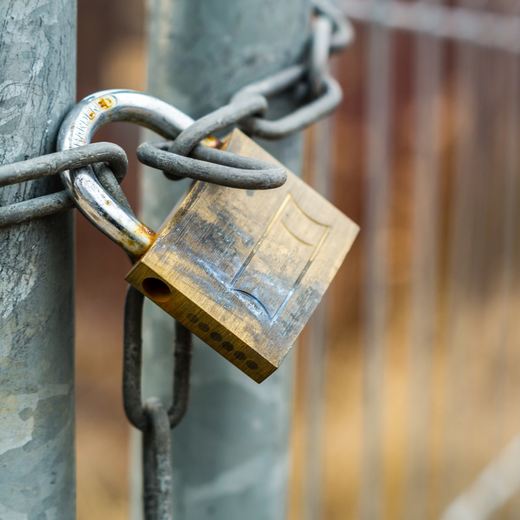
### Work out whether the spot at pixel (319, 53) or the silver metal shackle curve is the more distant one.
The spot at pixel (319, 53)

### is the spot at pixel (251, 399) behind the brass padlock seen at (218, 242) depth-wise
Yes

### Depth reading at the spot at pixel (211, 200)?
About 19.9 cm

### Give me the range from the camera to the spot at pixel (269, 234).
About 20.8 cm

